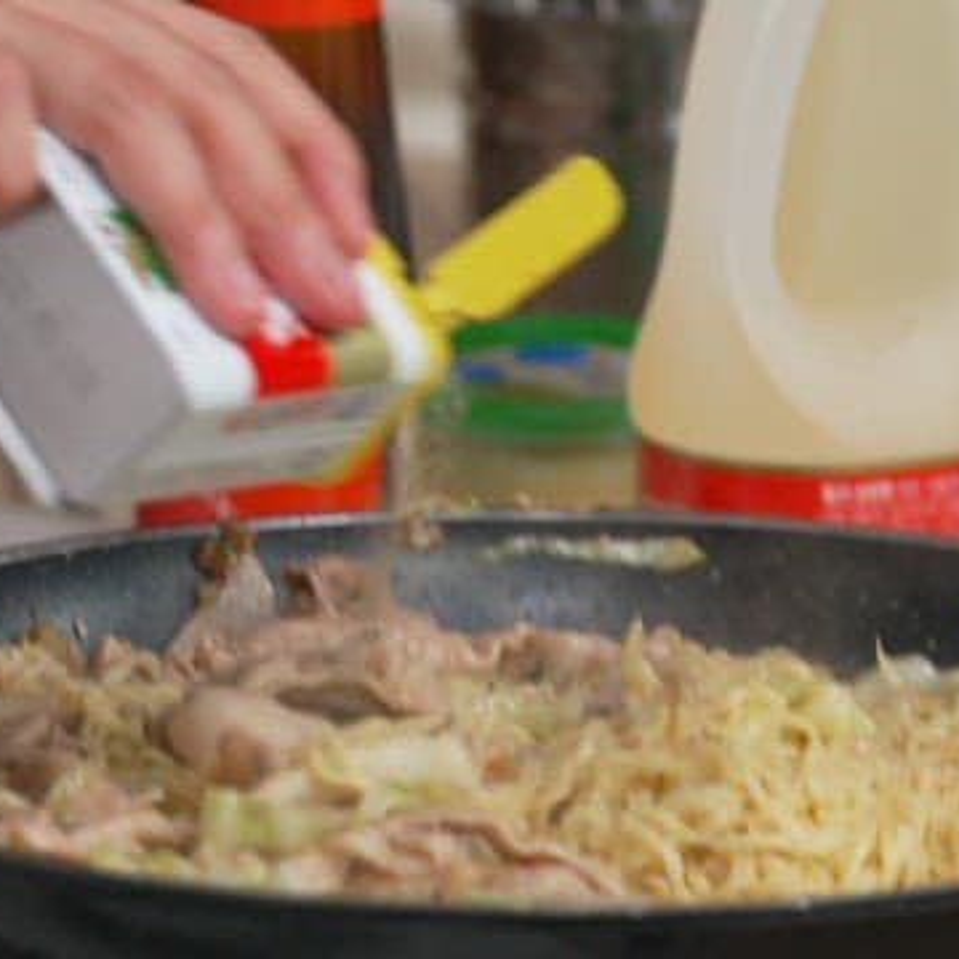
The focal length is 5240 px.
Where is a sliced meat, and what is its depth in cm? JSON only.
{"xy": [464, 861], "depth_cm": 87.7}
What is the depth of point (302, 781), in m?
0.905
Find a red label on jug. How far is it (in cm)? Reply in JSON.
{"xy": [933, 496], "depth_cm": 116.1}
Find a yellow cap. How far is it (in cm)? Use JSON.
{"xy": [523, 243], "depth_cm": 104.7}
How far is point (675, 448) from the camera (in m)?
1.179
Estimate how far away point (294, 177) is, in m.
1.043
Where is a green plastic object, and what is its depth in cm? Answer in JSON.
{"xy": [539, 379], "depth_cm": 133.1}
